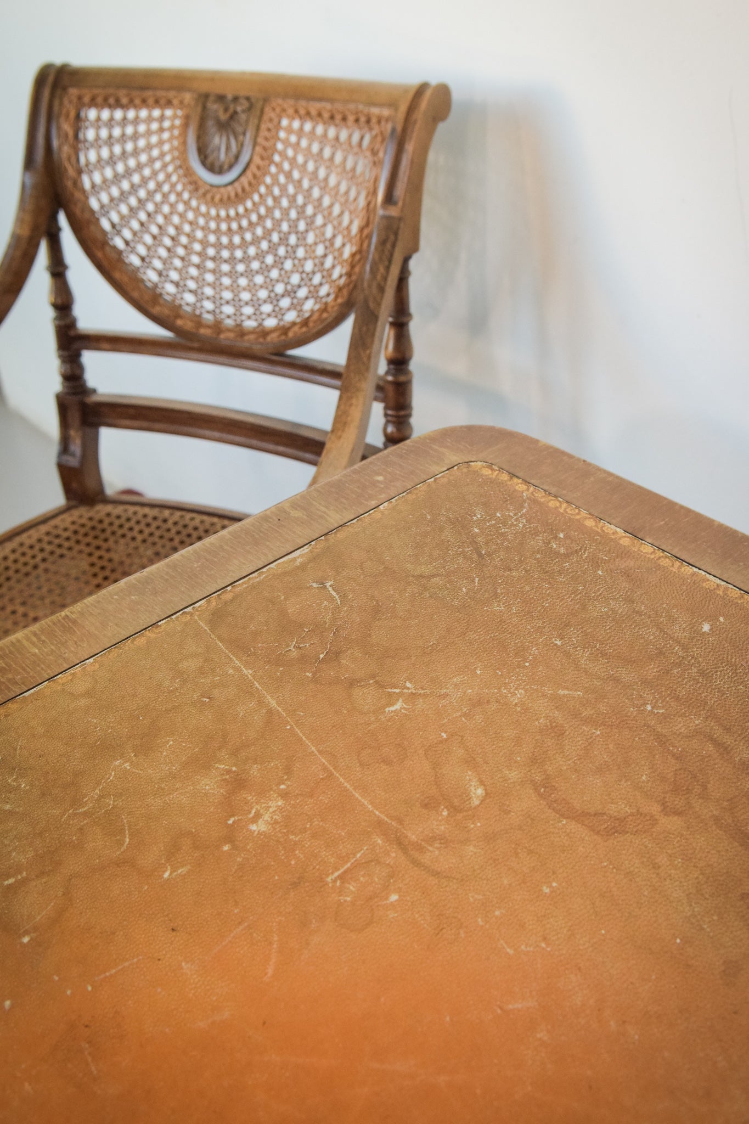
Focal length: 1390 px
Looking at this photo, what's the depth of the surface at (344, 434)?
About 4.9 ft
Looking at this photo, what's the depth of the chair horizontal rail at (218, 355)?
About 5.5 ft
Looking at this photo, what's the depth of the turned wooden spindle at (73, 388)?
About 5.7 ft
Looking at this photo, what's the depth of the surface at (722, 801)?
About 3.4 ft
Looking at this photo, what's the depth of the surface at (127, 511)?
About 5.7 ft
